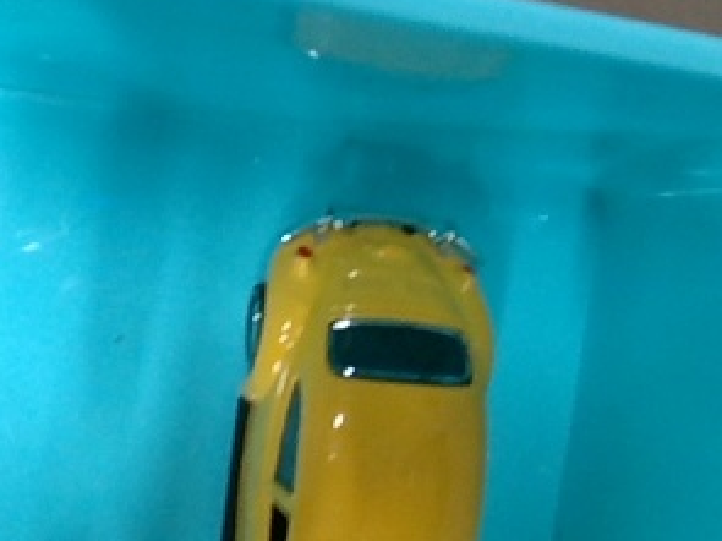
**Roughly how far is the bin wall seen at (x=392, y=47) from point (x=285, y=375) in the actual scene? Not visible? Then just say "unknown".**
About 66 millimeters apart.

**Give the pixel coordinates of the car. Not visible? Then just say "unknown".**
(x=351, y=527)

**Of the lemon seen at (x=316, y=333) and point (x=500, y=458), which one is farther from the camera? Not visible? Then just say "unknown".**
unknown

